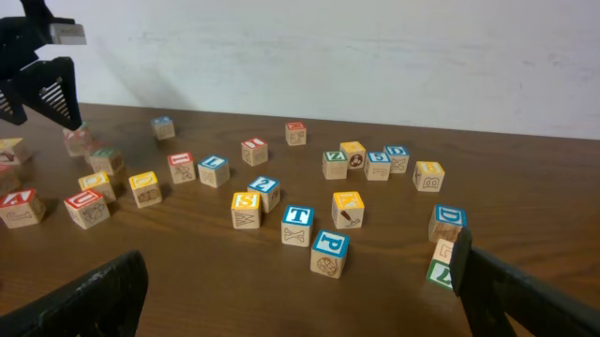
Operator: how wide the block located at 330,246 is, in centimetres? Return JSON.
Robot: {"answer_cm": 3.1}
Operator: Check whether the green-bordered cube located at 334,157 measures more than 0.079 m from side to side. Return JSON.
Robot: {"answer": false}
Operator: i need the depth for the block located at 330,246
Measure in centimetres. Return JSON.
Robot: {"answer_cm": 28.1}
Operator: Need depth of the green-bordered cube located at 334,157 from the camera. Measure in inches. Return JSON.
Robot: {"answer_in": 16.6}
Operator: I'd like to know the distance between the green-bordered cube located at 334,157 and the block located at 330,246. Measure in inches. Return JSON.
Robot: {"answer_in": 6.6}
